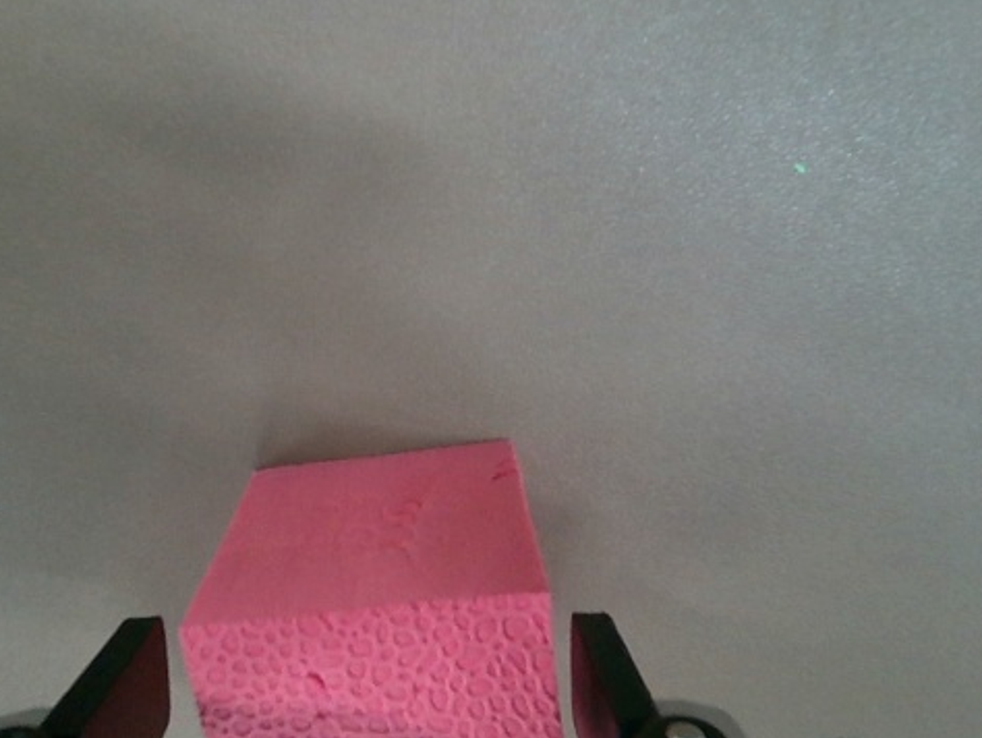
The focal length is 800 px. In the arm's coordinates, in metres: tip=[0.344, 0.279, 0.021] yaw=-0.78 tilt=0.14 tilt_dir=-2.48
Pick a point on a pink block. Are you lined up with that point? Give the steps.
Pink block: at (367, 649)
Going straight down, the gripper lands at: (368, 639)
Offset right in the picture ≈ 0.003 m
Offset up in the picture ≈ 0.023 m
Picture right, in the arm's axes = (cos(yaw), sin(yaw)) = (cos(-0.78), sin(-0.78)) = (0.711, -0.703)
Picture up, in the arm's axes = (-sin(yaw), cos(yaw)) = (0.703, 0.711)
Move = offset right × picture right + offset up × picture up = 0.003 × (0.711, -0.703) + 0.023 × (0.703, 0.711) = (0.018, 0.014) m
New position = tip + move = (0.344, 0.279) + (0.018, 0.014) = (0.362, 0.293) m
Length of the move = √(0.018² + 0.014²) = 0.023 m
Lined up (within 0.02 m)? 0.023 ≥ 0.02, so no
